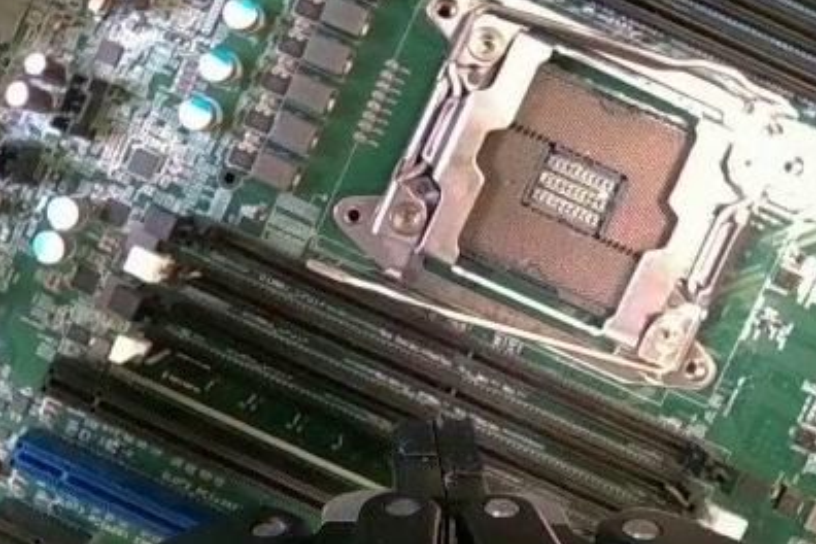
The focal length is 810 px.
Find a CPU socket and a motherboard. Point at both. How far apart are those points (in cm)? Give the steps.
CPU socket: at (584, 174), depth ≈ 19.9 cm
Motherboard: at (336, 159), depth ≈ 20.3 cm
Difference across the image ≈ 6.1 cm
Depth difference = 20.3 - 19.9 = 0.4 cm
Straight-line distance = sqrt(difference across the image^2 + depth difference^2) = sqrt(6.1^2 + 0.4^2) = 6.1 cm
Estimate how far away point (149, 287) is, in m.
0.197
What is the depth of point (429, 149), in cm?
19.7
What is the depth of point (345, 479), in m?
0.200
